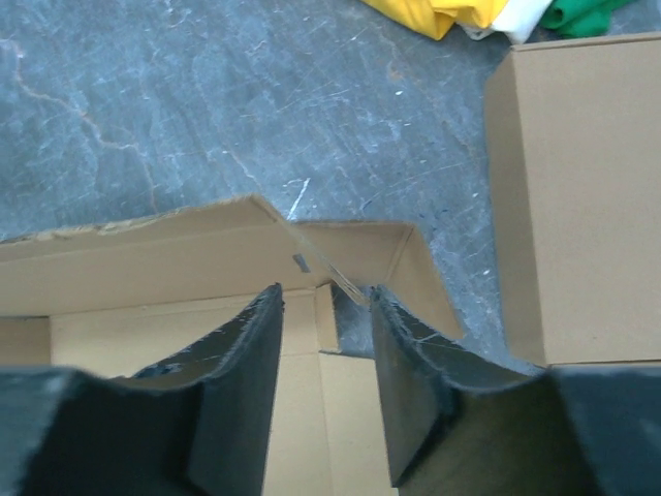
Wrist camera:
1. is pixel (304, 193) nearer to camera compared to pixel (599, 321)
No
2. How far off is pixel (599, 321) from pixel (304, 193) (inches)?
Around 10.4 in, point to point.
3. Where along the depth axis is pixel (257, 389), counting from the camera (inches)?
Roughly 3.7 in.
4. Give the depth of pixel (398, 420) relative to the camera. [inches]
Pixel (398, 420) sits about 3.6 in away.
